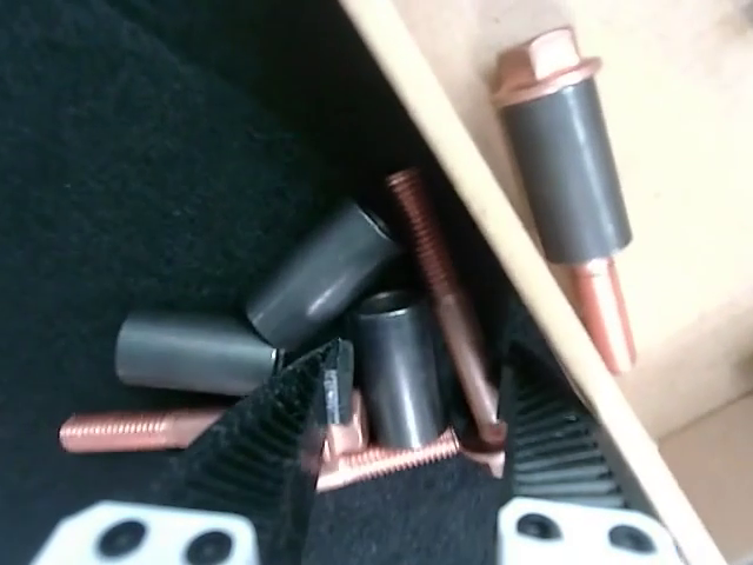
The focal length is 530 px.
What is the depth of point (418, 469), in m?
0.153
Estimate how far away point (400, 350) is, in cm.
12.7
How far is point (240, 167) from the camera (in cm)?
13.0
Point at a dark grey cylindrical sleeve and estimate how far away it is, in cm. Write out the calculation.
Position in the image: (397, 366)
Edge pixels: (390, 292), (411, 447)
Apparent size = sqrt((411 - 390)**2 + (447 - 292)**2) = 156 px
True size ~ 3.9 cm
Distance = focal length * true size / apparent size = 530 * 3.9 / 156 = 13.2 cm
